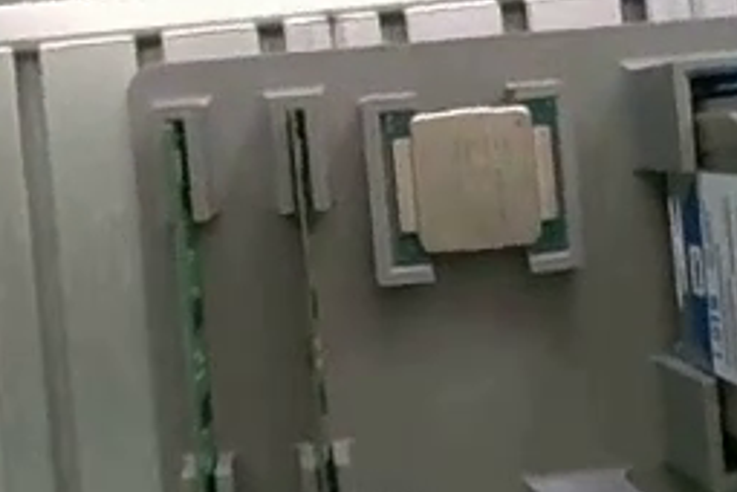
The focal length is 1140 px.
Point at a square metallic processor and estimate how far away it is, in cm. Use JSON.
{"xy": [478, 186], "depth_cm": 35.0}
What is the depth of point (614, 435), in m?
0.363
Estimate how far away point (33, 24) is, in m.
0.368
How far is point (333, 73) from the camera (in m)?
0.364
